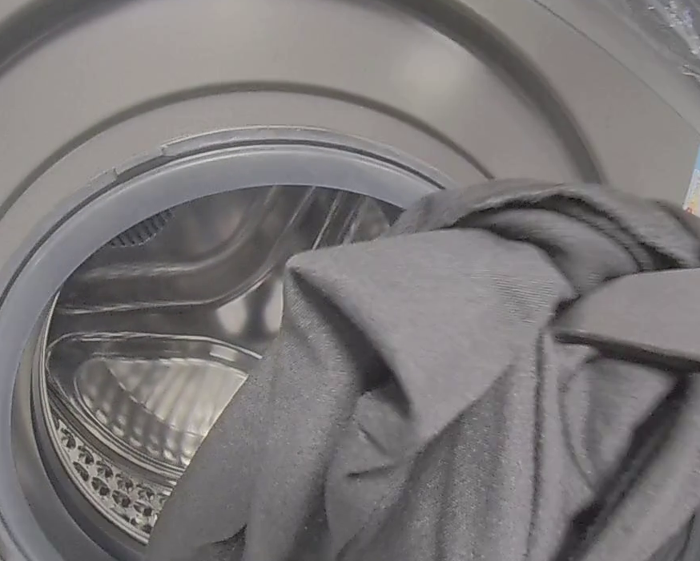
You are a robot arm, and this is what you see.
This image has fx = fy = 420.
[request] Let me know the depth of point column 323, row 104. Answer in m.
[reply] 0.172 meters
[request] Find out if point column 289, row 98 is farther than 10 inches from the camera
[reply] no
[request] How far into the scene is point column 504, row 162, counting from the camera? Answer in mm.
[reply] 198 millimeters
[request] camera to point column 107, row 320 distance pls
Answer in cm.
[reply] 43.9 centimeters
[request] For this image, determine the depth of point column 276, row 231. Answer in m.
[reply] 0.456 meters
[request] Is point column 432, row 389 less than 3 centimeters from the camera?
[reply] no
